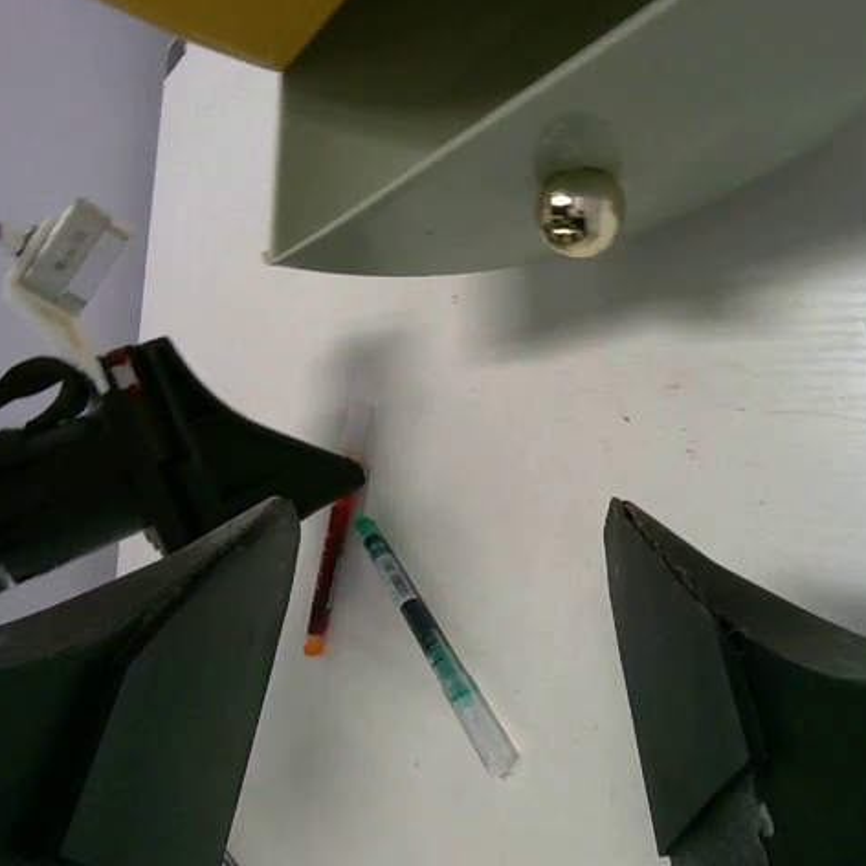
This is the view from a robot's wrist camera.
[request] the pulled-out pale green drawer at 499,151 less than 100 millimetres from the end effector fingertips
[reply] Yes
